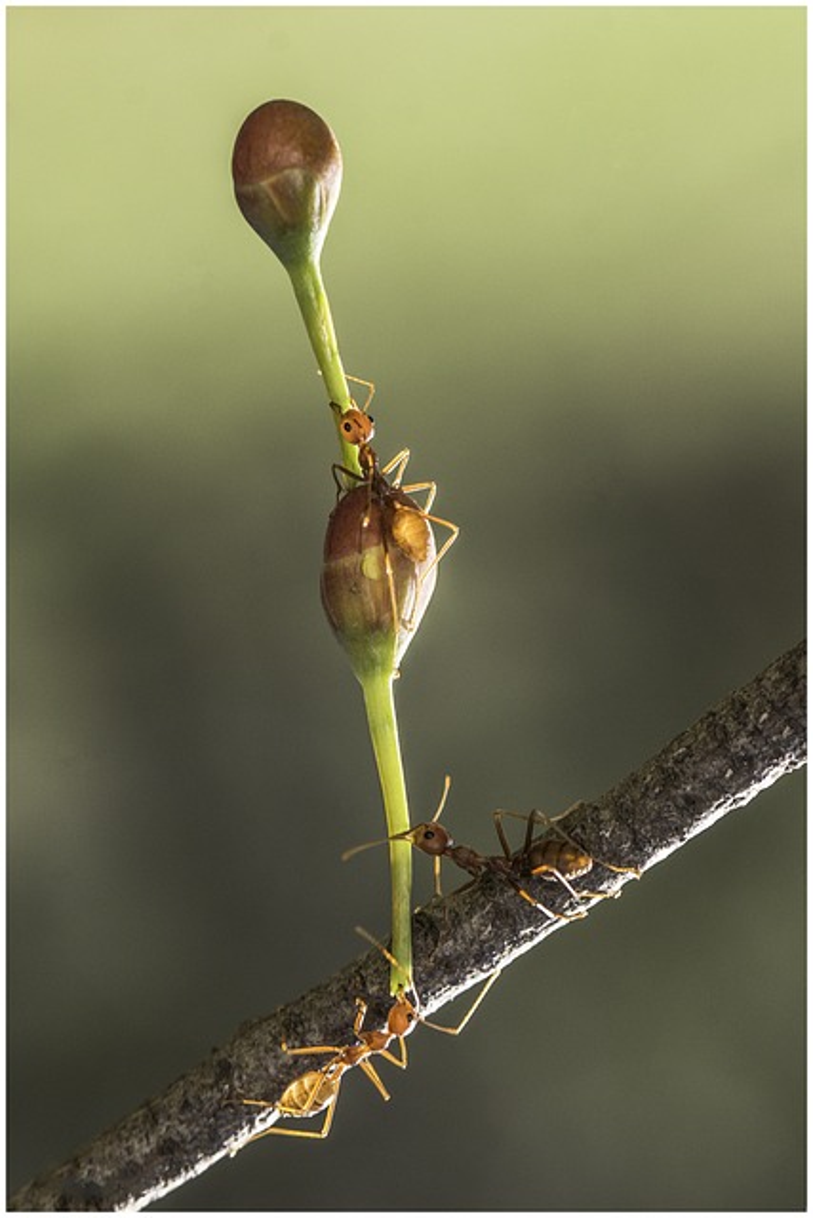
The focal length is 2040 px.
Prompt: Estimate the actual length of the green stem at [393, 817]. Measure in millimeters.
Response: approximately 14 mm

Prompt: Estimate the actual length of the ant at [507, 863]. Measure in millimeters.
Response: approximately 13 mm

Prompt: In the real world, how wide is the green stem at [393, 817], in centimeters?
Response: approximately 0.1 cm

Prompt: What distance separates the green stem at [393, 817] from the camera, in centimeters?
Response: approximately 8.8 cm

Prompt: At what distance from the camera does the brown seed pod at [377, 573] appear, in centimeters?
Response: approximately 8.7 cm

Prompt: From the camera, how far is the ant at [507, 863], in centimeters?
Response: approximately 9.2 cm

